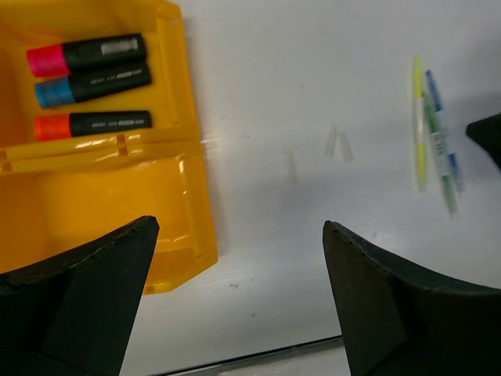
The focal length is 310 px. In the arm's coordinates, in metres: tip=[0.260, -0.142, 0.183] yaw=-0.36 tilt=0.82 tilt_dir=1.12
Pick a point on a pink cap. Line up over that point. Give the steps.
Pink cap: at (45, 60)
Going straight down, the gripper lands at: (229, 194)
Offset right in the picture ≈ -0.167 m
Offset up in the picture ≈ 0.124 m
Picture right, in the arm's axes = (cos(yaw), sin(yaw)) = (cos(-0.36), sin(-0.36)) = (0.936, -0.352)
Picture up, in the arm's axes = (-sin(yaw), cos(yaw)) = (0.352, 0.936)
Move = offset right × picture right + offset up × picture up = -0.167 × (0.936, -0.352) + 0.124 × (0.352, 0.936) = (-0.113, 0.175) m
New position = tip + move = (0.260, -0.142) + (-0.113, 0.175) = (0.147, 0.033) m
Length of the move = √((-0.113)² + 0.175²) = 0.208 m
Lined up to begin with (within 0.02 m)? 0.208 ≥ 0.02, so no
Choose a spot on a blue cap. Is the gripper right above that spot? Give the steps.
Blue cap: at (52, 93)
Going straight down, the gripper lands at: (229, 194)
Offset right in the picture ≈ -0.164 m
Offset up in the picture ≈ 0.095 m
Picture right, in the arm's axes = (cos(yaw), sin(yaw)) = (cos(-0.36), sin(-0.36)) = (0.936, -0.352)
Picture up, in the arm's axes = (-sin(yaw), cos(yaw)) = (0.352, 0.936)
Move = offset right × picture right + offset up × picture up = -0.164 × (0.936, -0.352) + 0.095 × (0.352, 0.936) = (-0.120, 0.147) m
New position = tip + move = (0.260, -0.142) + (-0.120, 0.147) = (0.140, 0.005) m
Length of the move = √((-0.120)² + 0.147²) = 0.190 m
Lined up (within 0.02 m)? 0.190 ≥ 0.02, so no
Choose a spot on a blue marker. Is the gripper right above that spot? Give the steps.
Blue marker: at (435, 95)
Going straight down, the gripper lands at: (229, 194)
Offset right in the picture ≈ 0.221 m
Offset up in the picture ≈ 0.107 m
Picture right, in the arm's axes = (cos(yaw), sin(yaw)) = (cos(-0.36), sin(-0.36)) = (0.936, -0.352)
Picture up, in the arm's axes = (-sin(yaw), cos(yaw)) = (0.352, 0.936)
Move = offset right × picture right + offset up × picture up = 0.221 × (0.936, -0.352) + 0.107 × (0.352, 0.936) = (0.245, 0.022) m
New position = tip + move = (0.260, -0.142) + (0.245, 0.022) = (0.505, -0.120) m
Length of the move = √(0.245² + 0.022²) = 0.246 m
Lined up (within 0.02 m)? 0.246 ≥ 0.02, so no
